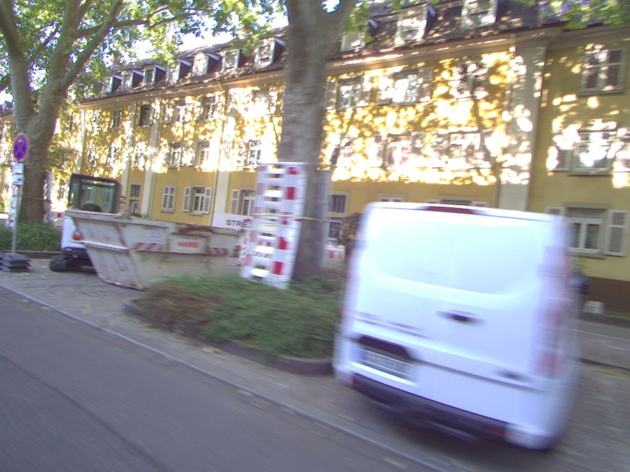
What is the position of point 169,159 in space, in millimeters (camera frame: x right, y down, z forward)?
(-10106, -5107, 27893)

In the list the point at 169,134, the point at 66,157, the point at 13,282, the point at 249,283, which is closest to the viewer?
the point at 249,283

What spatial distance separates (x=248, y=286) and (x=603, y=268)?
13.9 m

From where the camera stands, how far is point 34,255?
11391mm

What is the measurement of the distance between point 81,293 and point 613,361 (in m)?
9.67

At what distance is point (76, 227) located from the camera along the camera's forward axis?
8.60 meters

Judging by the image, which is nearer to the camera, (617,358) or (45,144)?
(617,358)

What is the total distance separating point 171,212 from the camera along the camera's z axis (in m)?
27.1

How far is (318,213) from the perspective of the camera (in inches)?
273

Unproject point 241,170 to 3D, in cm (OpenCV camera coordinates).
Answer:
(-439, -375, 2366)

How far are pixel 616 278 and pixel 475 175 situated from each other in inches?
244

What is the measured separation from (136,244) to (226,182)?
1661 centimetres

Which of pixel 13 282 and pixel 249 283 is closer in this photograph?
pixel 249 283

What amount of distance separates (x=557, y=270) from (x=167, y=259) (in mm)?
7783

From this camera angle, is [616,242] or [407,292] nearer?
[407,292]

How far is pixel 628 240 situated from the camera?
13.1m

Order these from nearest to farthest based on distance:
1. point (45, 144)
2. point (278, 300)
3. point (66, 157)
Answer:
1. point (278, 300)
2. point (45, 144)
3. point (66, 157)

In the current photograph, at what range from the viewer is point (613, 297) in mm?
13206

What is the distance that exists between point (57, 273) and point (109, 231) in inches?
110

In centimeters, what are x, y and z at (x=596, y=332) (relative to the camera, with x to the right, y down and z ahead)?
(676, 225, 889)

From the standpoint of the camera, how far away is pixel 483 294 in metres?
2.80

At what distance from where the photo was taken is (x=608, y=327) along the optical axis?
999 centimetres

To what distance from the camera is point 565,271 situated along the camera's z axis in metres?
2.69
